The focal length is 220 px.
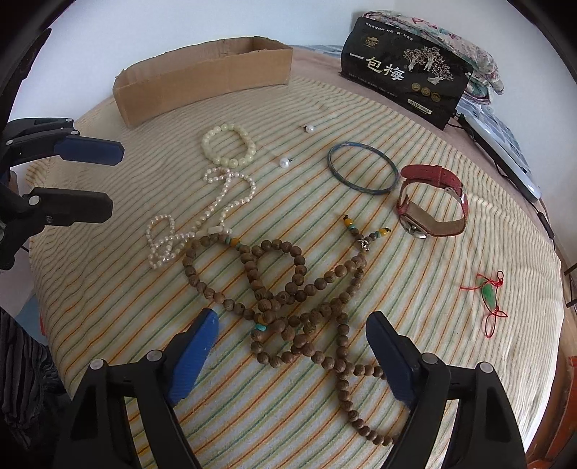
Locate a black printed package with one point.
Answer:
[403, 72]

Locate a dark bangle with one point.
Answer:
[362, 174]

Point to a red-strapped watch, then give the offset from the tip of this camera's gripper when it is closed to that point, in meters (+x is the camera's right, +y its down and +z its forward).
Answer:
(432, 200), offset (0.135, -0.084, 0.046)

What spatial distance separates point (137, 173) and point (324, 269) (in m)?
0.192

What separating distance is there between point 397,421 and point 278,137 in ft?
0.816

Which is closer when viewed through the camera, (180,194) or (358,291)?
(358,291)

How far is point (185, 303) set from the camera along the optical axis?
0.395ft

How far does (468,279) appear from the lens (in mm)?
141

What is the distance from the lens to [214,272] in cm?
13.1

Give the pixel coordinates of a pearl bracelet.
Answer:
(228, 144)

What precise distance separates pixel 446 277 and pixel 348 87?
349 mm

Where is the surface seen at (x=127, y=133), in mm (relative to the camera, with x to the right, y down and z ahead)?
(-214, -155, 204)

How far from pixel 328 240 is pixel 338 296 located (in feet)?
0.129

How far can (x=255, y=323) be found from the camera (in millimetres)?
117

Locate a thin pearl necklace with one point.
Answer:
(208, 211)

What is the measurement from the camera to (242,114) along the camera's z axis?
21.7cm

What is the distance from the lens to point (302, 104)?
0.789ft

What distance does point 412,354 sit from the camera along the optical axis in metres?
0.069

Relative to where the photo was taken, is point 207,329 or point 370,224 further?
point 370,224

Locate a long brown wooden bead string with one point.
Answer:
(288, 303)

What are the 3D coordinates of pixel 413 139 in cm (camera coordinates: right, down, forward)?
(15.9, -14.4, 22.8)

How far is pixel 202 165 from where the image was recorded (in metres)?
0.173

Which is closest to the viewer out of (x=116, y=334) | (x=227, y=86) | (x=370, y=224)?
(x=116, y=334)
